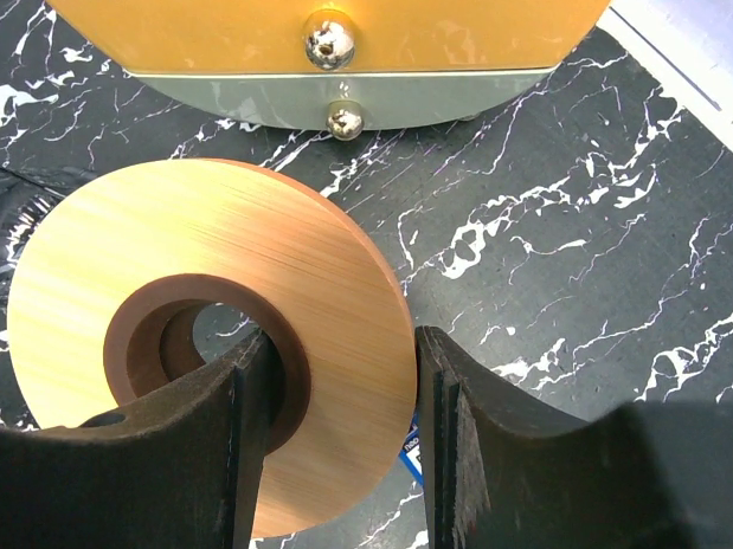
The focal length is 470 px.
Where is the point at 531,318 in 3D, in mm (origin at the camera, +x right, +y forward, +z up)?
(111, 313, -30)

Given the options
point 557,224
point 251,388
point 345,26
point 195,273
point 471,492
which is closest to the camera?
point 471,492

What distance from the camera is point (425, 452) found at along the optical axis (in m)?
0.12

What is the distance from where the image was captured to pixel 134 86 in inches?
13.26

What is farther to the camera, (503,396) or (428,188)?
(428,188)

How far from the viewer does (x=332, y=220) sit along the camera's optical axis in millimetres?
118

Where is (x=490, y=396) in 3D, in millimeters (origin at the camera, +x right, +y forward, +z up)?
(23, 86, -23)

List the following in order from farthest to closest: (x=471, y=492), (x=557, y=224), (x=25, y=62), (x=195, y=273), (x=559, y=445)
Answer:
(x=25, y=62) > (x=557, y=224) > (x=195, y=273) > (x=471, y=492) > (x=559, y=445)

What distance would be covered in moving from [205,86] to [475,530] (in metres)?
0.24

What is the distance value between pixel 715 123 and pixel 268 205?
13.50 inches

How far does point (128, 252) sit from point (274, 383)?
5.3 centimetres

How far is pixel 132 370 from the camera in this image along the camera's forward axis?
13.5 cm

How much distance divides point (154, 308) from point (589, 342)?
0.915 feet

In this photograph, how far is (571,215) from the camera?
1.038ft

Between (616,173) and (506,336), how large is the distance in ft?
0.45

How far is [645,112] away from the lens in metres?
0.32

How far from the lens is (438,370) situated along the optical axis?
0.10m

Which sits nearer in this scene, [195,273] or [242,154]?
[195,273]

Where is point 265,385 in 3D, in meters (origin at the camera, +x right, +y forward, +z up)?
(-0.026, 0.120, -0.029)

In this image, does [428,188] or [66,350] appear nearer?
[66,350]

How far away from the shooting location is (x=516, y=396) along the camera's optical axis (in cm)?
8.6

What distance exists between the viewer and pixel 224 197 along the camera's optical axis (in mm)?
119

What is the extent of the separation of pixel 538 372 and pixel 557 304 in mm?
47
